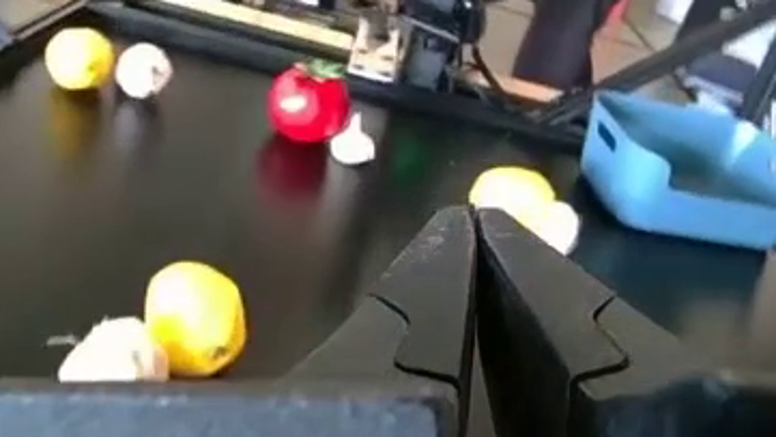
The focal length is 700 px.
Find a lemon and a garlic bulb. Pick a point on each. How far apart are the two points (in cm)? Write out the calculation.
Lemon: pixel (192, 306), depth ≈ 34.2 cm
Garlic bulb: pixel (117, 356), depth ≈ 30.8 cm
Difference across the image ≈ 2.7 cm
Depth difference = 34.2 − 30.8 = 3.4 cm
Total distance = √(difference across the image² + depth difference²) = √(2.7² + 3.4²) = 4.3 cm
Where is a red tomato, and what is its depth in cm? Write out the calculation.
Location: (308, 95)
Edge pixels: (270, 111), (348, 95)
Apparent span = √((348 − 270)² + (111 − 95)²) = 80 px
True span ≈ 6.6 cm
Distance from the camera = focal length × true span ÷ apparent span = 700 × 6.6 ÷ 80 = 57.8 cm
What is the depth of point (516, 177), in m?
0.55
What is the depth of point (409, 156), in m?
0.63
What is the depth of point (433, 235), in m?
0.09
